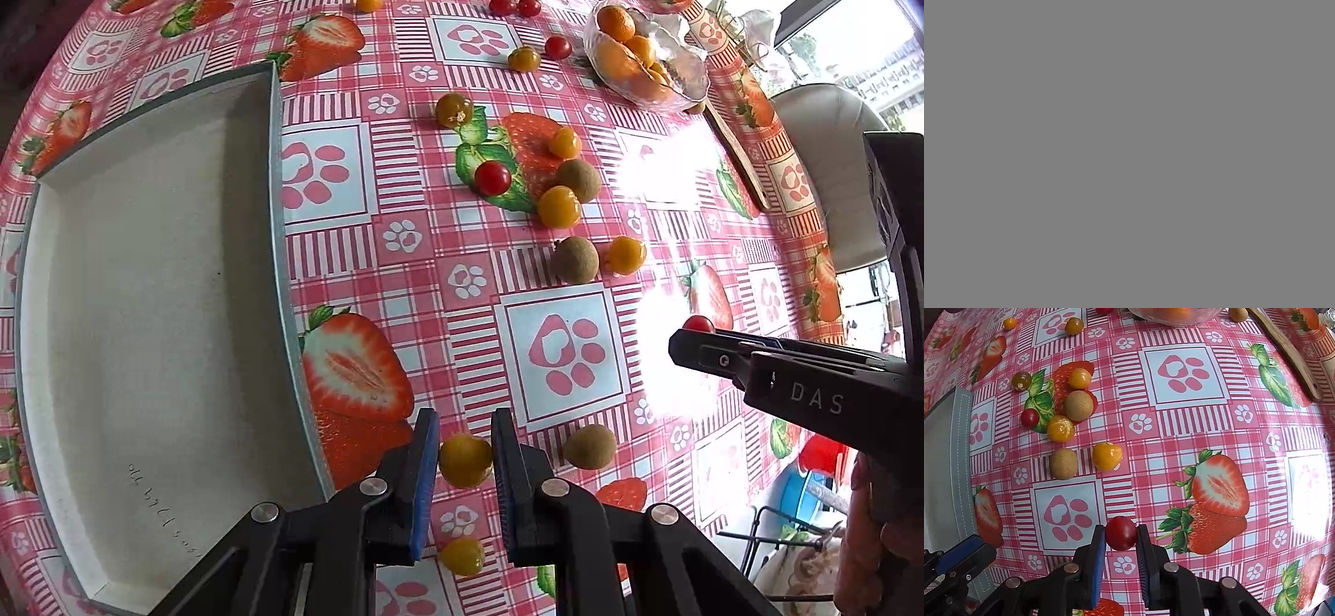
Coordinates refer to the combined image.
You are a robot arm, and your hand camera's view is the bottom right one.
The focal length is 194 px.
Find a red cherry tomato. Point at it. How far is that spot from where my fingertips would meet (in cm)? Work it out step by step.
Where the fingertips would meet: pixel (1121, 535), depth ≈ 12.9 cm
Red cherry tomato: pixel (1120, 533), depth ≈ 10.8 cm
Ahead = object depth - fingertip depth = 10.8 - 12.9 = -2.1 cm
Right of the fingertips ≈ -0.1 cm
Down from the fingertips ≈ -0.8 cm
Total distance = √(ahead² + right² + down²) = √((-2.1)² + (-0.1)² + (-0.8)²) = 2.2 cm
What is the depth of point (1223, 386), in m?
0.15
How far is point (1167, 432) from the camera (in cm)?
15.8
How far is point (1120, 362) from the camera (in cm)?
16.4
